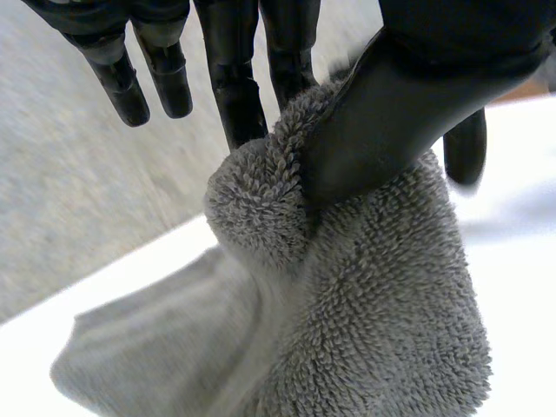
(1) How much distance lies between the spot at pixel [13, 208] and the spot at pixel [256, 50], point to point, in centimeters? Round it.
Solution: About 62 centimetres.
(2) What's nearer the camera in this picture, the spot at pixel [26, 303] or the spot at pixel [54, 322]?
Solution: The spot at pixel [54, 322].
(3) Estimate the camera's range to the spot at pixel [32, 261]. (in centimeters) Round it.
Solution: About 62 centimetres.
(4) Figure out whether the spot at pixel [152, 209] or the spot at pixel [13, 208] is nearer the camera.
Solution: The spot at pixel [13, 208].
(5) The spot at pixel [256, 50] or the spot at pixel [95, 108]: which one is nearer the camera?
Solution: The spot at pixel [95, 108].
